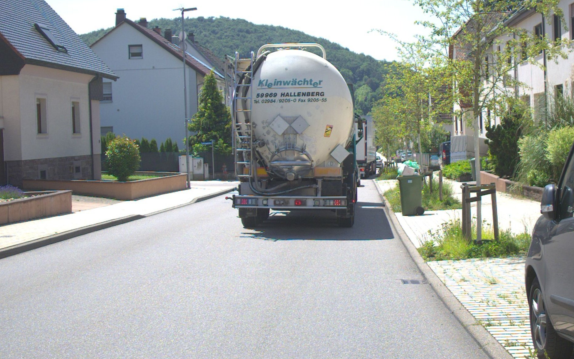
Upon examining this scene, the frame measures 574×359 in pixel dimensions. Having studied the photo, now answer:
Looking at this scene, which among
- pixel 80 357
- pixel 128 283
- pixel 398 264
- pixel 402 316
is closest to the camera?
pixel 80 357

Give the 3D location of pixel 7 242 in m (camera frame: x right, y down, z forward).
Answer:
(-4.93, 1.10, 18.68)

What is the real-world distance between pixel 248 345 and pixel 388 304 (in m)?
2.98

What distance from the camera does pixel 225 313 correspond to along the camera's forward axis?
10774 millimetres

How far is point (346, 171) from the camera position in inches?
843

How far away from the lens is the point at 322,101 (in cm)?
2088

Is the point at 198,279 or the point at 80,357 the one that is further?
the point at 198,279

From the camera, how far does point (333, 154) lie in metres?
21.3

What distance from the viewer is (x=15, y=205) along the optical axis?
23.4 meters

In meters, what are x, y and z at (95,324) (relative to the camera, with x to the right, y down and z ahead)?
(-1.84, 1.38, 10.20)

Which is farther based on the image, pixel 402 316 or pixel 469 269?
pixel 469 269

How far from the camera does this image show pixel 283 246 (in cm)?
1921

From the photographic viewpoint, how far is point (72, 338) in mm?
9244

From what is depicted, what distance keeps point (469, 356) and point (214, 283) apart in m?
5.47

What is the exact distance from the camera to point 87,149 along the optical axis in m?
43.3

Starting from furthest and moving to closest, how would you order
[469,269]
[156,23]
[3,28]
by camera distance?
[156,23], [3,28], [469,269]

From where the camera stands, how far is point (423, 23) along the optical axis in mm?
15773

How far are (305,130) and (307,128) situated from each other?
7 centimetres

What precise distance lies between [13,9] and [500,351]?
3432 cm

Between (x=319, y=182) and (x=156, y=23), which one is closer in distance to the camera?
(x=319, y=182)

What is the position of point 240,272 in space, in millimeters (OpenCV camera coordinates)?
(-647, 1275, 14703)

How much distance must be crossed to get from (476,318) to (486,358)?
1.85m

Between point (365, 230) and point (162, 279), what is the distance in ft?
31.9
